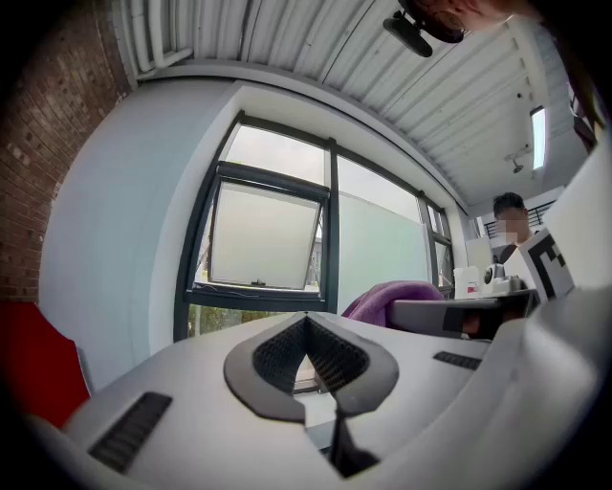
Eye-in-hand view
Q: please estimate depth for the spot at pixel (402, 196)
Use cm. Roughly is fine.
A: 173
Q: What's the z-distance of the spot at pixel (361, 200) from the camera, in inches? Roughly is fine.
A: 52
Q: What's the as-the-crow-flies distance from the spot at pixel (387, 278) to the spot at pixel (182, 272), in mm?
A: 1602
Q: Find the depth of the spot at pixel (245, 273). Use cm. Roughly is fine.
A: 104
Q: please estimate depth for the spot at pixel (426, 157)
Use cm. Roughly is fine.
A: 144
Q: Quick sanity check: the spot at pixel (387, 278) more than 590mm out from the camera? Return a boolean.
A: true
